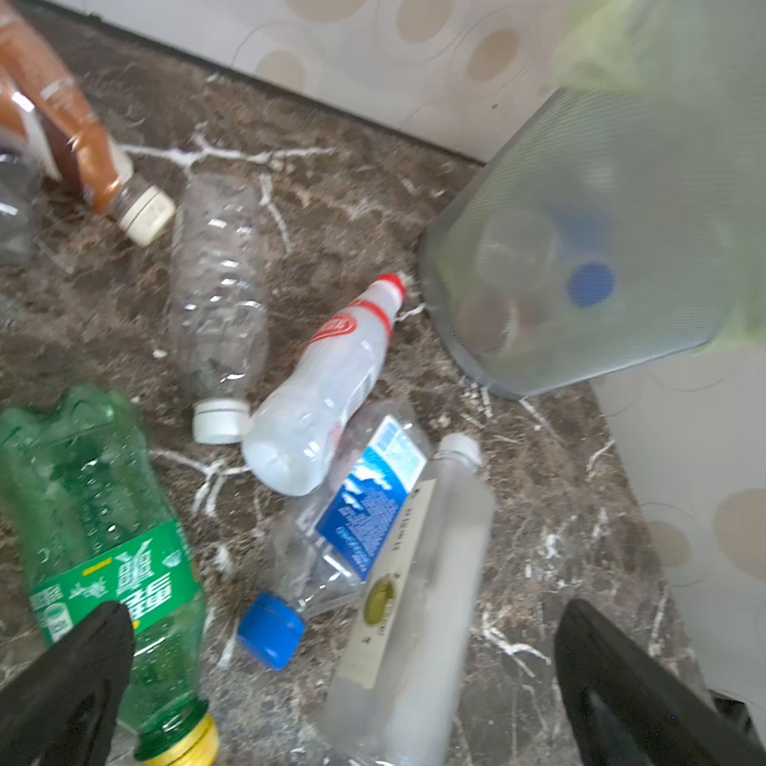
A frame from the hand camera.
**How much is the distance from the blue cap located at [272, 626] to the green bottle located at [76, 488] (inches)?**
4.3 in

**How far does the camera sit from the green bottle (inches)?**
6.9 in

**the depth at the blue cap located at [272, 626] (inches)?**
8.3 in

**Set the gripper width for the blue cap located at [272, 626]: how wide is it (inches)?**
1.2 in

